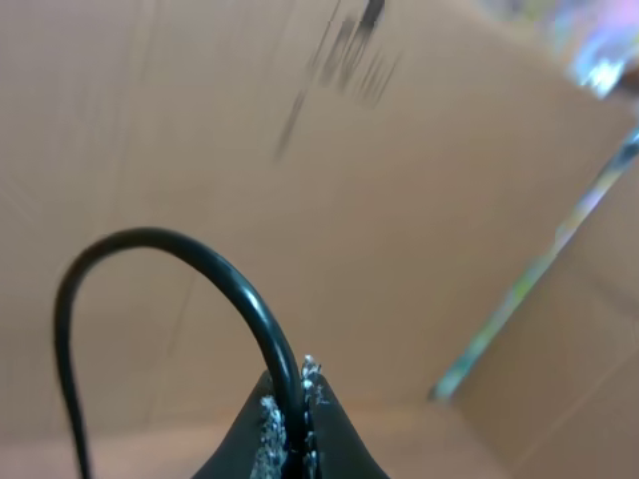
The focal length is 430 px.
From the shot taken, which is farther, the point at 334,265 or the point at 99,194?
the point at 334,265

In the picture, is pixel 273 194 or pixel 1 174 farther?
pixel 273 194

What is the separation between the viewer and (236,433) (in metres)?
0.065

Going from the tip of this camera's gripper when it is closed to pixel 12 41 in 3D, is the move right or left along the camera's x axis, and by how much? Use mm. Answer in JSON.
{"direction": "left", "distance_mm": 263}

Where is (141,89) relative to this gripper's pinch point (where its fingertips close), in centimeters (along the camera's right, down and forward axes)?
(-17.4, -18.5, 33.2)

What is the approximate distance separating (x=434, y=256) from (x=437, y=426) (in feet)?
1.534

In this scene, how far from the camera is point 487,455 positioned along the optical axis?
99.4 centimetres

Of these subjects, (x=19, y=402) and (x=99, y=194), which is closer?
(x=99, y=194)

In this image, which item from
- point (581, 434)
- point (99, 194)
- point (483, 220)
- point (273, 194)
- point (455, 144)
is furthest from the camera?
point (581, 434)

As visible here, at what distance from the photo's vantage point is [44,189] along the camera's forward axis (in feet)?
1.442

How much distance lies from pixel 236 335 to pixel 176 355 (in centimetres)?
9.6

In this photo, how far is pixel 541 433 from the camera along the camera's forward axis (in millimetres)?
916

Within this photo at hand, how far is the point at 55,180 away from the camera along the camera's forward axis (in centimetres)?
43.9

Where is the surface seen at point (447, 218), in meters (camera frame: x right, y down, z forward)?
(0.215, -0.035, 0.738)

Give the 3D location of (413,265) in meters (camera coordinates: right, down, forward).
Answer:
(0.164, 0.045, 0.768)

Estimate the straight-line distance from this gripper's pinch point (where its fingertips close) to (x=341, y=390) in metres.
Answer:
0.850

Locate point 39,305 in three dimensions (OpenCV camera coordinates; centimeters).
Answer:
(-34.5, 8.1, 51.4)

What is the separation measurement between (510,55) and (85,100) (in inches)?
21.13

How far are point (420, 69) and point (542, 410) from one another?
2.507 feet

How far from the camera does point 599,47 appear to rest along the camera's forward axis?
35.00 inches

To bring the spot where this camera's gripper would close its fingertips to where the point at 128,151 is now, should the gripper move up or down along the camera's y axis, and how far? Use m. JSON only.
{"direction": "up", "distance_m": 0.129}

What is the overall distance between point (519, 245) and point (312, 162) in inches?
20.58

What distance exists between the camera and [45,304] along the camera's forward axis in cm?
51.6

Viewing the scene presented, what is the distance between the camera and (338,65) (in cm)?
50.3

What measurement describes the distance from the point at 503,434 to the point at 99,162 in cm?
98.8

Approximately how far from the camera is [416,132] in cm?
60.6

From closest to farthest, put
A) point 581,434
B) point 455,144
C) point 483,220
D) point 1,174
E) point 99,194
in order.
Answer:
point 1,174 < point 99,194 < point 455,144 < point 483,220 < point 581,434
